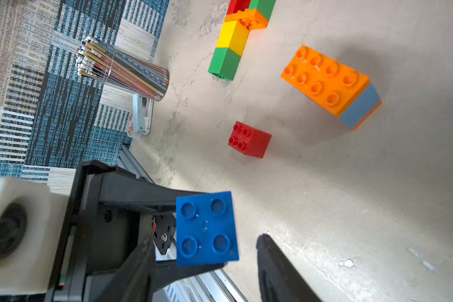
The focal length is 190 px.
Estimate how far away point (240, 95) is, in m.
0.306
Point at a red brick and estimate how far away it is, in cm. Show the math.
Position in the image: (250, 140)
Edge pixels: (231, 134), (266, 148)
Size in the image = √((266 − 231)² + (148 − 134)²) = 38 px
Actual size ≈ 4.8 cm
Distance = focal length × actual size / size in the image = 190 × 4.8 / 38 = 24.0 cm
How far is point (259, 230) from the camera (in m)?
0.242
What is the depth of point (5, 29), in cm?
45.6
